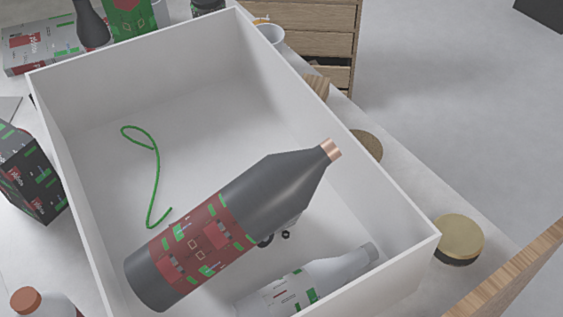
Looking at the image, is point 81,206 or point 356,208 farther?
point 356,208

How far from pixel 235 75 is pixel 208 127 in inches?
6.43

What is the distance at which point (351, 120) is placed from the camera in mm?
976

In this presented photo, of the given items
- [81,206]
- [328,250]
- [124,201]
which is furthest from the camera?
[124,201]

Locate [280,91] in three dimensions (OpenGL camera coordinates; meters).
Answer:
(-0.002, 0.126, -0.909)

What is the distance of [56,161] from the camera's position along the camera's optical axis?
70.3 cm

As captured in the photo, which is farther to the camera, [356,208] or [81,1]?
[81,1]

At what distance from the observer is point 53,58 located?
109.0 cm

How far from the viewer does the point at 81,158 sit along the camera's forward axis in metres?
0.924

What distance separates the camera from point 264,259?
77.8 cm

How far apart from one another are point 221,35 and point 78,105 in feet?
1.004

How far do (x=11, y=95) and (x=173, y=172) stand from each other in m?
0.438

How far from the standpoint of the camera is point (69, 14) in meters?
1.194

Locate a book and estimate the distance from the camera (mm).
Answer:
[42, 43], 1124 mm

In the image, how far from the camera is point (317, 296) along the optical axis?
688mm

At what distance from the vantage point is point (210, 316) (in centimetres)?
72.1

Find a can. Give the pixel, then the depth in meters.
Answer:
[458, 240], 0.755 meters

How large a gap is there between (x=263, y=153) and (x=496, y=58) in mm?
2002

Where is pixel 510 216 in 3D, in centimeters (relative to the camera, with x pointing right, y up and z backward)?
(89.7, -22.7, -186.5)

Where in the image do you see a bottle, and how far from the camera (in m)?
[298,290], 0.681 m
